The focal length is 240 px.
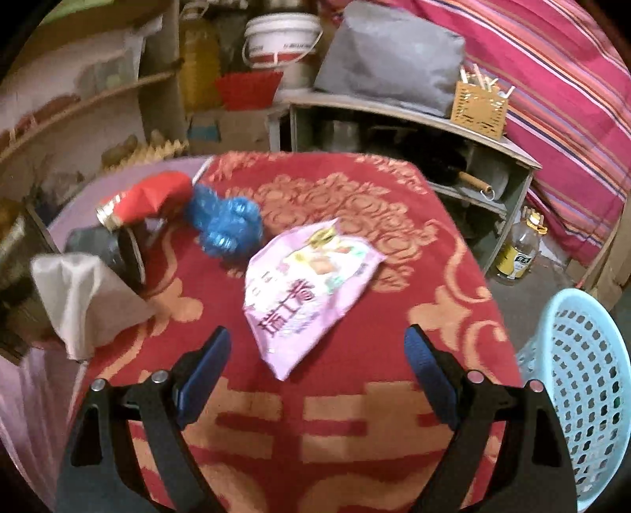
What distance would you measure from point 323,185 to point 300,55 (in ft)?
2.383

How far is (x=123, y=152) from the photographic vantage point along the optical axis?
22.47 inches

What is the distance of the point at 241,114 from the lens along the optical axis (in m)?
0.567

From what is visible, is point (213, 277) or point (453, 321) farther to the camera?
point (213, 277)

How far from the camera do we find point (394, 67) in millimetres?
510

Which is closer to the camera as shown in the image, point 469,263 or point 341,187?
point 469,263

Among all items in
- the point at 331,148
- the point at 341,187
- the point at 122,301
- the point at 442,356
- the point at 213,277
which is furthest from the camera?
the point at 331,148

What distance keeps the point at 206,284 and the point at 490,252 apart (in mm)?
840

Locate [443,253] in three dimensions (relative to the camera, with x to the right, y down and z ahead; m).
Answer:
(0.120, -0.005, 0.208)

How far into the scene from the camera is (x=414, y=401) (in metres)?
0.118

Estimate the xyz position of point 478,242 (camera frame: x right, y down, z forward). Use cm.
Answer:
(61.2, -6.3, 77.3)

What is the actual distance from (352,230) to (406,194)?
0.110m

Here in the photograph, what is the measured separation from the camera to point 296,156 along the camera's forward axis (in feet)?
1.183

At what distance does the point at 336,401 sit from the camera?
0.397ft

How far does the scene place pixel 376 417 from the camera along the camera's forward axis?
11.3 cm

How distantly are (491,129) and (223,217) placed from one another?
0.678m

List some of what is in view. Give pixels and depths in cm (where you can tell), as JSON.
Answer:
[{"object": "red cloth", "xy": [355, 414], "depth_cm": 11.5}, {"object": "pink snack packet", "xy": [308, 284], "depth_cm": 15.6}, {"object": "low shelf", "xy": [454, 130], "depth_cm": 48.2}, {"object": "light blue trash basket", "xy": [584, 375]}, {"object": "bottle", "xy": [517, 253], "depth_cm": 73.0}]

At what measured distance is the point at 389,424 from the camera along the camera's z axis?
109mm
